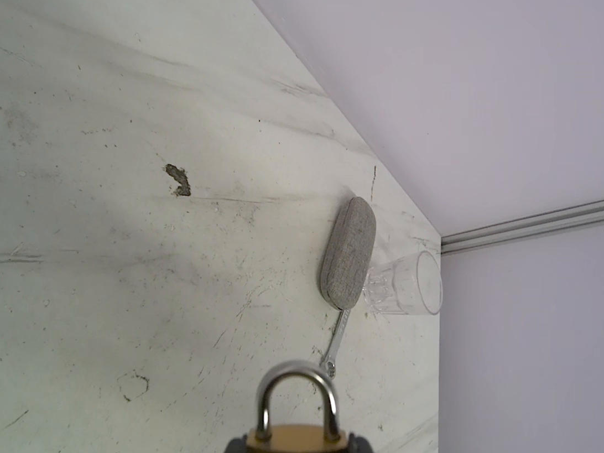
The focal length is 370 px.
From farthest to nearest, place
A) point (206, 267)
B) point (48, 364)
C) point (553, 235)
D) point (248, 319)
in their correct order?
point (553, 235) > point (248, 319) > point (206, 267) > point (48, 364)

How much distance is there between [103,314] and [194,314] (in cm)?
7.7

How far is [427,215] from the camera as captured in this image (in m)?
0.799

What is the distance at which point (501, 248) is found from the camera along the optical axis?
2.582 feet

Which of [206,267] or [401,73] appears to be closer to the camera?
[206,267]

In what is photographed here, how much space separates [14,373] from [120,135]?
0.182m

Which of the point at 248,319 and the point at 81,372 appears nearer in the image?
the point at 81,372

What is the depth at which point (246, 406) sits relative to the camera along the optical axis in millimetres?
348

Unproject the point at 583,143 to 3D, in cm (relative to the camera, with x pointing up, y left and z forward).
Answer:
(12.0, -44.2, 59.9)

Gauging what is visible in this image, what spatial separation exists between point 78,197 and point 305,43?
388mm

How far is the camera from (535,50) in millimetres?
501

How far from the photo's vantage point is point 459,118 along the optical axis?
1.972 ft

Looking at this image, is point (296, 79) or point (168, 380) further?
point (296, 79)

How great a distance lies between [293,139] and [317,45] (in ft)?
0.487

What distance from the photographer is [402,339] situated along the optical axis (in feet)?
1.974

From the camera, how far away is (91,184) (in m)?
0.289

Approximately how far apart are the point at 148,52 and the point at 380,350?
0.455 meters

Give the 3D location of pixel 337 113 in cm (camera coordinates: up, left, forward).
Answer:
(16.4, -5.4, 59.5)

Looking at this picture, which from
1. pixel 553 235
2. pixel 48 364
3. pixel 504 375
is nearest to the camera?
pixel 48 364

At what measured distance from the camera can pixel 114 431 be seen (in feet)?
0.854

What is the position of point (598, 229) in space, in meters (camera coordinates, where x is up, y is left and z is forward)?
(-0.006, -0.540, 0.685)

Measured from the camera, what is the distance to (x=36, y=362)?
0.236m

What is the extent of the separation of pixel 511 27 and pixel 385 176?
0.885 feet
